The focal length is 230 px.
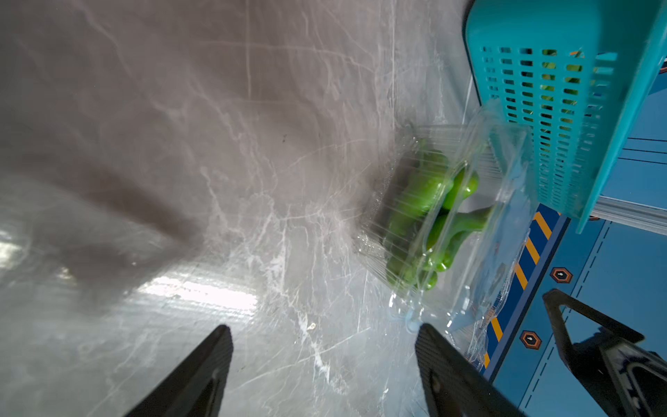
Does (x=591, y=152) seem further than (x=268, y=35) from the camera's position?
Yes

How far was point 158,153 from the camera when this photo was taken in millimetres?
89

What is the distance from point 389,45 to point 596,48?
0.11 meters

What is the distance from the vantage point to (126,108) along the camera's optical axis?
8.0 centimetres

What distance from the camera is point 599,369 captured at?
0.763 ft

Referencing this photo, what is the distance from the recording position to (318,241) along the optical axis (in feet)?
0.51

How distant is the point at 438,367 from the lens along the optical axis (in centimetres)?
8.2

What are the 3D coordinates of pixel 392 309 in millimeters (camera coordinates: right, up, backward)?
(75, -111, -264)

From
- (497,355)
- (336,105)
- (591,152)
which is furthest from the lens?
(497,355)

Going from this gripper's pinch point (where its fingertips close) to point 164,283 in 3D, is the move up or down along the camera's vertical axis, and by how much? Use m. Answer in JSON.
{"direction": "up", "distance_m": 0.018}

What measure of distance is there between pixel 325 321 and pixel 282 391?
5.8cm

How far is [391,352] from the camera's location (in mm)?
303

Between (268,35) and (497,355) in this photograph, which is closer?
(268,35)

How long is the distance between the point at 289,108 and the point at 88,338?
0.407 ft

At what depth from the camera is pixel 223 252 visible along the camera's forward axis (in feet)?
0.39

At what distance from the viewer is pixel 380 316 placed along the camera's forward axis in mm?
251

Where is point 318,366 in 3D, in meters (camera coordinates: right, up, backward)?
(-0.007, -0.132, -0.203)

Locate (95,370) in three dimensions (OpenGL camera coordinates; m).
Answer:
(-0.097, -0.065, -0.098)

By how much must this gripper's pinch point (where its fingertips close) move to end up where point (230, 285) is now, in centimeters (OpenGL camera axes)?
(-5.2, 1.0, -3.0)

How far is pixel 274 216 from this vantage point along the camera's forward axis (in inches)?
5.10

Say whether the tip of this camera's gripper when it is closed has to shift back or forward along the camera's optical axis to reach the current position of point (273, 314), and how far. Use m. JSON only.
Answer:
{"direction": "forward", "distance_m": 0.056}

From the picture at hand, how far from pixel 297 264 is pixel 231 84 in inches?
3.98

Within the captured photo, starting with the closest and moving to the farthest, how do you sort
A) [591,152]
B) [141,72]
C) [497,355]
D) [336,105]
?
1. [141,72]
2. [336,105]
3. [591,152]
4. [497,355]

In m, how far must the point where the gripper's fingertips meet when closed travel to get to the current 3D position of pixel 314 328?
0.10

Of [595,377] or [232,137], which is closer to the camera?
[232,137]

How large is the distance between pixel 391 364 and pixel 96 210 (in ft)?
1.16

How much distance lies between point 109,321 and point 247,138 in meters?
0.09
